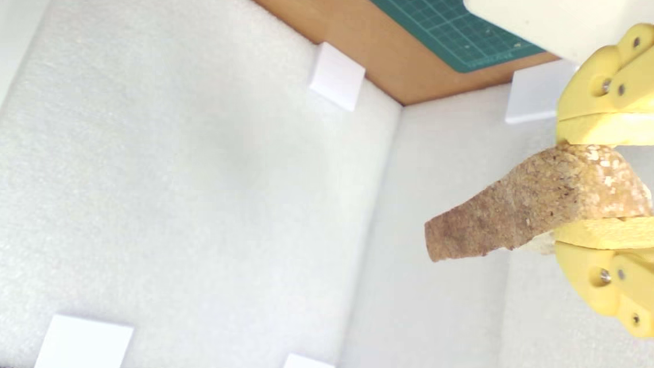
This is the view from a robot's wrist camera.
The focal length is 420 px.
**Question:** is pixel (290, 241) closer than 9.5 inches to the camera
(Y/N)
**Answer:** N

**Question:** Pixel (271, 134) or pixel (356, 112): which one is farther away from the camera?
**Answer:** pixel (356, 112)

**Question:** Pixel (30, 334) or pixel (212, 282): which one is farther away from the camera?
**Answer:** pixel (212, 282)

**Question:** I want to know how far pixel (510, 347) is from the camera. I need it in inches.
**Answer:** 16.5 inches

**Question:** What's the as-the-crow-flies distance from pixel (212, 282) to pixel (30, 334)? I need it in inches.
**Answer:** 6.7 inches

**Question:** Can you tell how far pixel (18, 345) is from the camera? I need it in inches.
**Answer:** 15.0 inches

